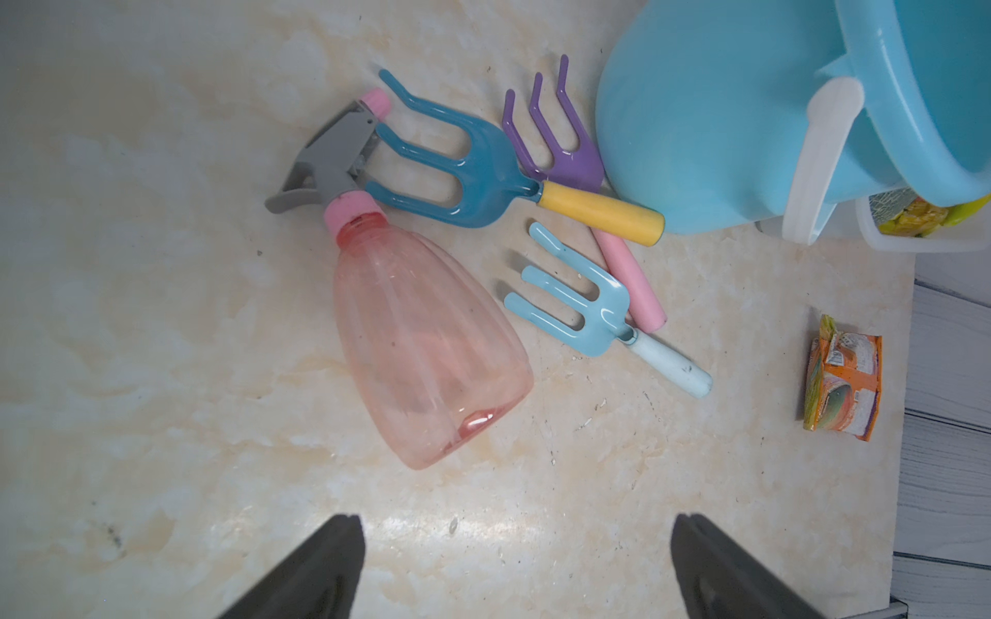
The teal fork at pixel <471, 176> sits 0.202 m from the gripper's fingertips.
I can touch the pink spray bottle at pixel <422, 344> with my fingertips by moving 0.037 m left, 0.011 m up and 0.073 m forward.
Lining up the fingers on the purple rake at pixel <560, 156> means moving them 0.043 m right and 0.076 m up.
The left-right offset of the light-blue fork at pixel <585, 311> with respect to the end effector is 0.062 m right.
In the gripper's forward direction, the gap from the tips to the purple rake at pixel <560, 156> measures 0.235 m.
